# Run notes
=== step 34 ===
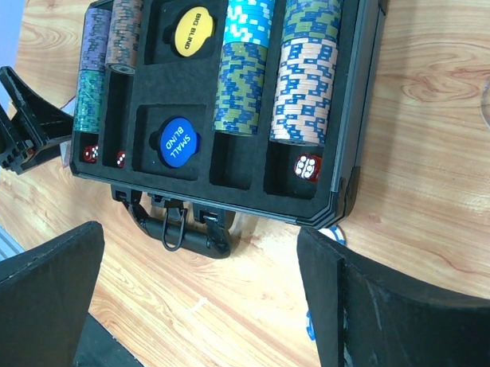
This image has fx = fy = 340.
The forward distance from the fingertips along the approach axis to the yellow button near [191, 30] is 0.25 meters.
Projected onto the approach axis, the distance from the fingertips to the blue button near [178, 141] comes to 0.17 meters.
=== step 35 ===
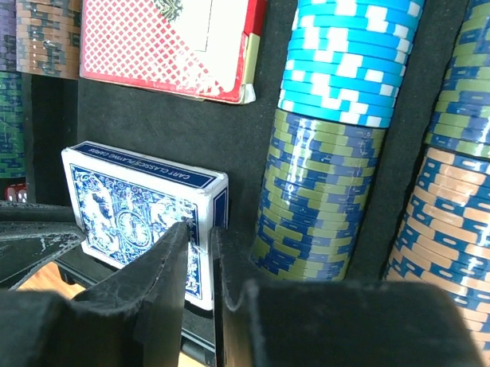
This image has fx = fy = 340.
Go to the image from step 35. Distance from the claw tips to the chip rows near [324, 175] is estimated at 0.06 meters.
